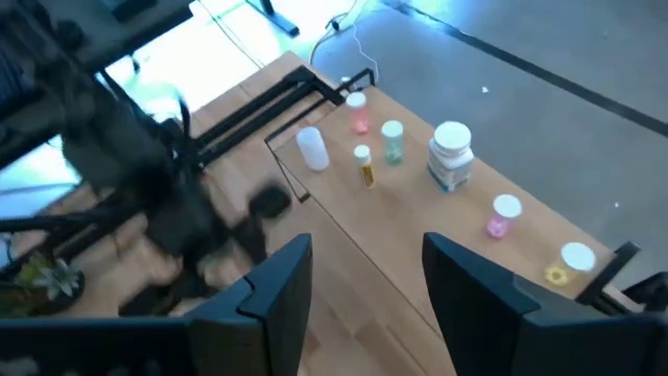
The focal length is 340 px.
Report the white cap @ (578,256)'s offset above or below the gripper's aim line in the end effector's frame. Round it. Around 11 cm down, I think.
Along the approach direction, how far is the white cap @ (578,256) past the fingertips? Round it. Estimated 17 cm.
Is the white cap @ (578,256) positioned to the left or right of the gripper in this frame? For the white cap @ (578,256), it's right.
